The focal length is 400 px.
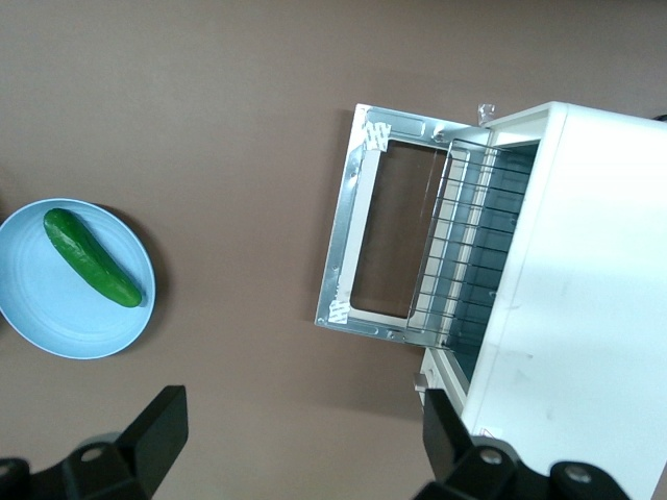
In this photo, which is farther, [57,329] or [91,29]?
[57,329]

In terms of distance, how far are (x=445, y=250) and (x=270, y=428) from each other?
1.234ft

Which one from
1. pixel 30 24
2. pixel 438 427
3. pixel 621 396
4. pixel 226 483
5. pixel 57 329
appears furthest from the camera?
pixel 226 483

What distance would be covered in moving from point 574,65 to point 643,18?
0.302ft

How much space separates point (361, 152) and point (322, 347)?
0.922 ft

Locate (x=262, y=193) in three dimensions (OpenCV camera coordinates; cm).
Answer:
(-10.1, -7.6, 53.4)

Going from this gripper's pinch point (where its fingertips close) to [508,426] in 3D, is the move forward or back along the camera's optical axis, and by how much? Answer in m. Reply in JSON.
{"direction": "forward", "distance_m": 0.215}

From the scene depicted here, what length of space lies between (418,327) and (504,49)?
371mm

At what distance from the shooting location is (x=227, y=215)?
21.25 inches

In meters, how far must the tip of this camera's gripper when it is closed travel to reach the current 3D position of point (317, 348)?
0.439

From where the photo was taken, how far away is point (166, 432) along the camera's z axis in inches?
4.77

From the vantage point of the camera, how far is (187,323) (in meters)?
0.573

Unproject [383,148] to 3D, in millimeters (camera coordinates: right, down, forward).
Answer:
(55, -126, 494)

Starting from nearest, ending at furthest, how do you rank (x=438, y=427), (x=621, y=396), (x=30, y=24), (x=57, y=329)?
(x=438, y=427)
(x=621, y=396)
(x=30, y=24)
(x=57, y=329)

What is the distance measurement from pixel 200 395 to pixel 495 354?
440 mm

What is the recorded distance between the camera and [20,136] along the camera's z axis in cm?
51.7

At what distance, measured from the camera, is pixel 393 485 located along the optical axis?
63.3 centimetres

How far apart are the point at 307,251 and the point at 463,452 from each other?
46.1 cm

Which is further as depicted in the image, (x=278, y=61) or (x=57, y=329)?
(x=57, y=329)

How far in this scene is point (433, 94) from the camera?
1.671 ft

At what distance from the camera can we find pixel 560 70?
0.501 metres

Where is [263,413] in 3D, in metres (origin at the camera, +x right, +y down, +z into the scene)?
(-0.114, 0.246, 0.605)

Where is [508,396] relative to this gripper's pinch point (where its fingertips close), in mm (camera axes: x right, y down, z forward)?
(164, 80, 209)

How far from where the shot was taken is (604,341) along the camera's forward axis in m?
0.351

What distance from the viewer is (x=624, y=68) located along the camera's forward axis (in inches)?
19.66

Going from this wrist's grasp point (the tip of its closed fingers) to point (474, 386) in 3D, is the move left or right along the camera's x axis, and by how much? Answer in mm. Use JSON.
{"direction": "right", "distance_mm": 135}

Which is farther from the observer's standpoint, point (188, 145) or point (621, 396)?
point (188, 145)
